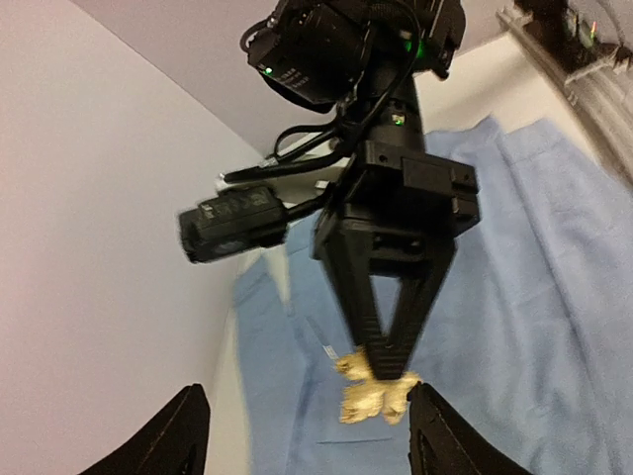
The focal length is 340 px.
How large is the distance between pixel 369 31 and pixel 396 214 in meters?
0.12

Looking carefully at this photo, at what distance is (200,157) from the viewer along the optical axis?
2.604 ft

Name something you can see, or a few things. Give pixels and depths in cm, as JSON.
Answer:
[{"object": "brooch", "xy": [376, 395], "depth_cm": 15.1}]

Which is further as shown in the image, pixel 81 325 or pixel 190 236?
pixel 81 325

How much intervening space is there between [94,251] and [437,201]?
57.9 cm

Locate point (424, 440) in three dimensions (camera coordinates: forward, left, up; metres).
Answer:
(0.079, -0.033, -0.059)

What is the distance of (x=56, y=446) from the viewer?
0.35 metres

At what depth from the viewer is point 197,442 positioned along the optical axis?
0.08 meters

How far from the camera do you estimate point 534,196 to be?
0.36 m

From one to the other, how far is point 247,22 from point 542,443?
86.7 cm

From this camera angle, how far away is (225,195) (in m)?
0.16

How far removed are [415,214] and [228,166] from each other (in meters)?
0.77

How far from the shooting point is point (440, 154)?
0.50m

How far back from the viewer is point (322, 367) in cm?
44.9

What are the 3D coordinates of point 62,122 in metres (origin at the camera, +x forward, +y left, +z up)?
(0.521, 0.483, 0.216)

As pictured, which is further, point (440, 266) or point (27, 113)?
point (27, 113)

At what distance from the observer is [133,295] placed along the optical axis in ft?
1.82

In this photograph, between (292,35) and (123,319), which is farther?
(123,319)
